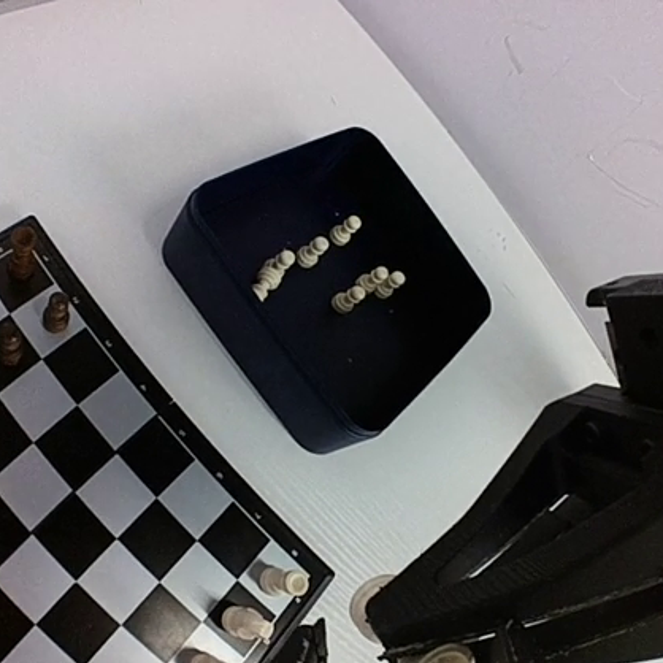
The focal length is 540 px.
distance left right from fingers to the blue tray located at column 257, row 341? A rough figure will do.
3 in left
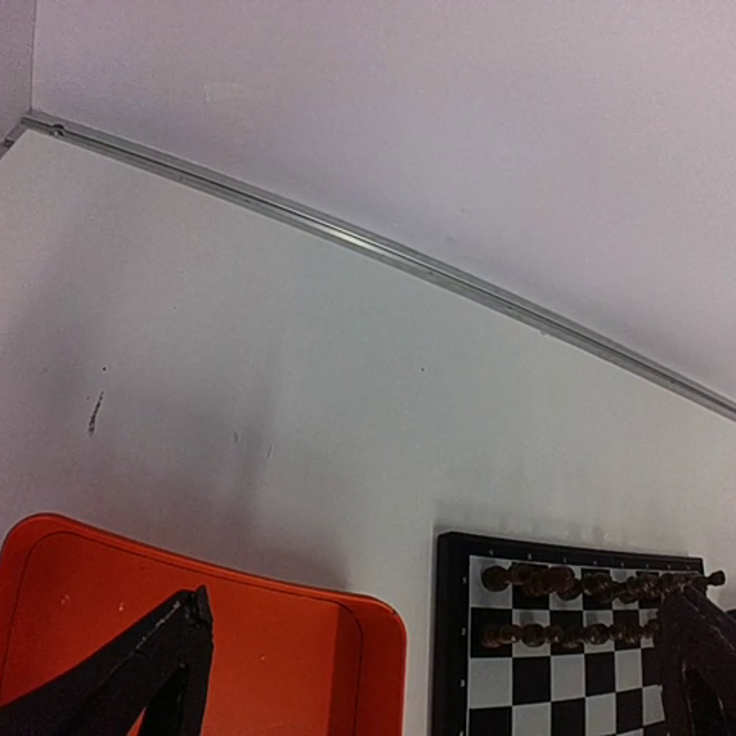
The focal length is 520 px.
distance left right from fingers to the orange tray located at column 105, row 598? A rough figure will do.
6 in left
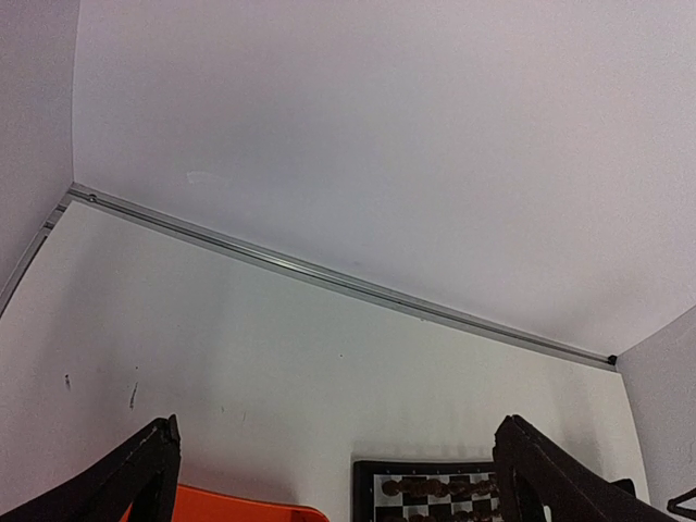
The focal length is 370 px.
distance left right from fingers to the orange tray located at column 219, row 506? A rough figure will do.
4 in left
